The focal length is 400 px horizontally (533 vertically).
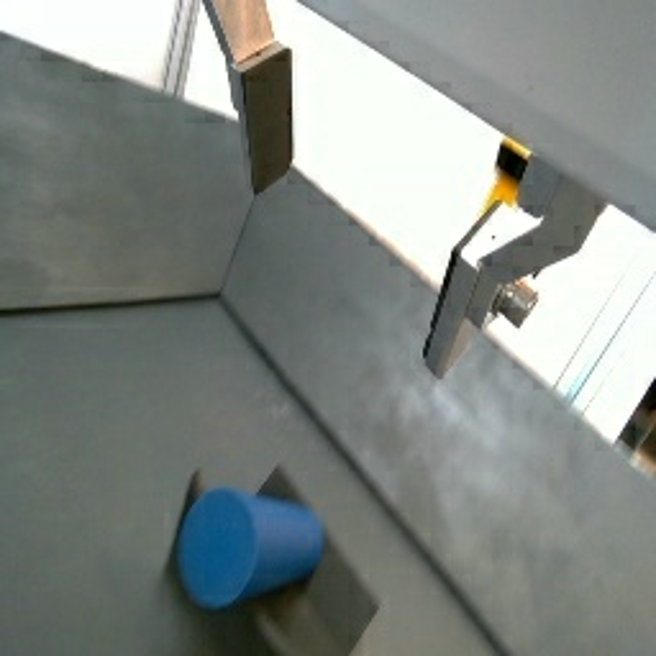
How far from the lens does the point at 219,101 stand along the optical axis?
871mm

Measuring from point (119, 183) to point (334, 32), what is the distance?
43.8 centimetres

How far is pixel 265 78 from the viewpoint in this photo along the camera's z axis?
0.12 metres

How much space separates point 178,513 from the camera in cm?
32.3

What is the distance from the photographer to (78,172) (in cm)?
43.3

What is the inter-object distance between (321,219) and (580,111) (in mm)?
539

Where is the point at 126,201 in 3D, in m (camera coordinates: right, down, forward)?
(-0.229, -0.115, 0.473)

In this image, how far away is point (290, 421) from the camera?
0.47m

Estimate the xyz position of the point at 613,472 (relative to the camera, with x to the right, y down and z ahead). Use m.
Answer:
(0.305, 0.111, 0.413)

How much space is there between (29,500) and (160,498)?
8.8 centimetres

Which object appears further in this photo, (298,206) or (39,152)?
(298,206)

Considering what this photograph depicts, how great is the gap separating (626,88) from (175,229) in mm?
523

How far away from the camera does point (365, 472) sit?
44.8 cm

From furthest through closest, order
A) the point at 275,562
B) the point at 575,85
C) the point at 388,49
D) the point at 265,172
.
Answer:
1. the point at 275,562
2. the point at 265,172
3. the point at 388,49
4. the point at 575,85

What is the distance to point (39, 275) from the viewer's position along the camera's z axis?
399 millimetres

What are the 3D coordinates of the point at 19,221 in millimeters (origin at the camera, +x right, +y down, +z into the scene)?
(-294, -80, 388)

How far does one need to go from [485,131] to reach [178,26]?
0.72 metres

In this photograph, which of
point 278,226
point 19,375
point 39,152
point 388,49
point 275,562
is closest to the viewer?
point 388,49

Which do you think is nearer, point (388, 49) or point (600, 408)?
point (388, 49)

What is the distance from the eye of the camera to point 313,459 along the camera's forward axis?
1.444 feet

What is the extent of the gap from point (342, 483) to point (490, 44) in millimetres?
400

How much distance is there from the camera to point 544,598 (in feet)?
1.25

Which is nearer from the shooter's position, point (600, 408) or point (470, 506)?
point (470, 506)
